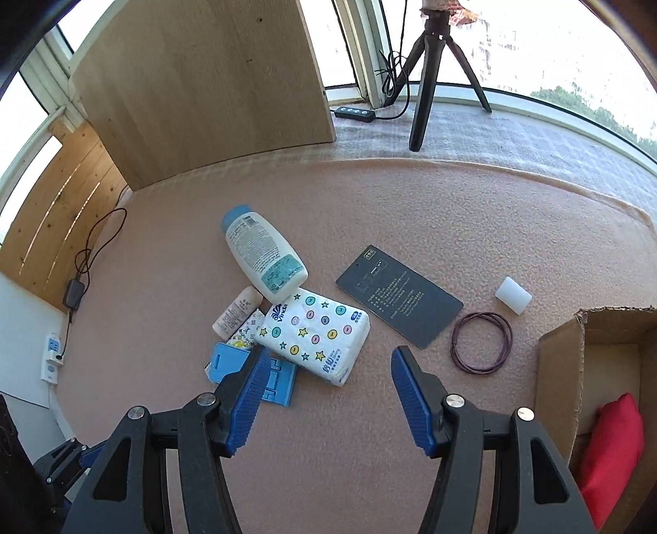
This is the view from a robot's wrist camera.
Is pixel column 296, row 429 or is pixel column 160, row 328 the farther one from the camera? pixel column 160, row 328
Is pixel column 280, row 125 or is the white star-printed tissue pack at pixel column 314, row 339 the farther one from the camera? pixel column 280, row 125
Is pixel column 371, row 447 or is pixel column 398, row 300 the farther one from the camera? pixel column 398, row 300
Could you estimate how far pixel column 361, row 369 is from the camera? roughly 18.4 cm
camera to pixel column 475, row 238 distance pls roughly 20.2 cm
